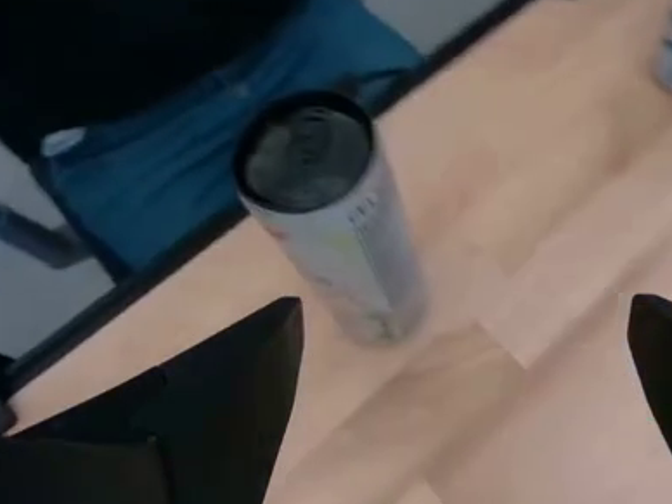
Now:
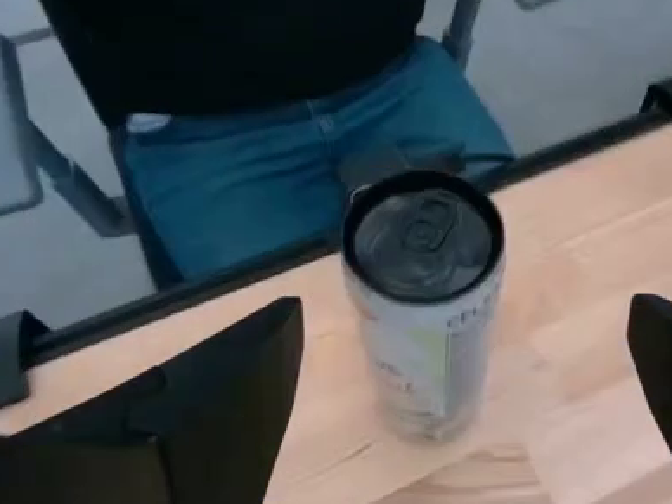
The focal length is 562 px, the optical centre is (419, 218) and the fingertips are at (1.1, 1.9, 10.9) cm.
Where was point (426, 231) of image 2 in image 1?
[309, 146]
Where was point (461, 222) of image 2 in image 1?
[337, 128]
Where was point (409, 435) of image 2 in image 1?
[372, 341]
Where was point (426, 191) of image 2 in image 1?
[301, 112]
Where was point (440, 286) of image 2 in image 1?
[334, 189]
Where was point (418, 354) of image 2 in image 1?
[340, 258]
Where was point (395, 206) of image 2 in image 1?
[278, 135]
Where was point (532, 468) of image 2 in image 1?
[489, 336]
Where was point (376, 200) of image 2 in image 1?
[258, 135]
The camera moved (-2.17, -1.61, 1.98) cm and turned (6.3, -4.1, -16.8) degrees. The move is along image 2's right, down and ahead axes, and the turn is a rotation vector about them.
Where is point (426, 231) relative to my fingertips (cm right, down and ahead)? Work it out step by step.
Match in image 1: (309, 146)
Lens distortion: small
Without the rotation = (309, 146) rotated by (-6.3, 4.1, 16.8) degrees = (367, 185)
Disparity in x = 367 - 426 = -59 px
Pixels from centre = 367 - 419 = -52 px
Depth = (focal length * move right - pixels from centre * move ahead) / disparity = (562 * (-2.17) - (-52) * 1.98) / (-59) = (-1219.54 - (-102.96)) / (-59) = -1116.58 / (-59) = 18.9 cm
Right of the camera = (x - centre x) * depth / focal length = (426 - 419) * 18.9 / 562 = 0.2 cm
Down from the camera = (y - centre y) * depth / focal length = (231 - 218) * 18.9 / 562 = 0.4 cm
From the fingertips = (right, down, depth) - fingertips = (0.2, 0.4, 18.9) - (1.1, 1.9, 10.9) = (-0.9, -1.5, 8.0) cm
Between the fingers? no
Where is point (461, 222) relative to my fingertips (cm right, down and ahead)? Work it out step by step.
Match in image 1: (337, 128)
Lens distortion: small
Without the rotation = (337, 128) rotated by (-6.3, 4.1, 16.8) degrees = (398, 176)
Disparity in x = 398 - 461 = -63 px
Pixels from centre = 398 - 419 = -21 px
Depth = (focal length * move right - pixels from centre * move ahead) / disparity = (562 * (-2.17) - (-21) * 1.98) / (-63) = (-1219.54 - (-41.58)) / (-63) = -1177.96 / (-63) = 18.7 cm
Right of the camera = (x - centre x) * depth / focal length = (461 - 419) * 18.7 / 562 = 1.4 cm
Down from the camera = (y - centre y) * depth / focal length = (222 - 218) * 18.7 / 562 = 0.1 cm
From the fingertips = (right, down, depth) - fingertips = (1.4, 0.1, 18.7) - (1.1, 1.9, 10.9) = (0.3, -1.8, 7.8) cm
Between the fingers? no
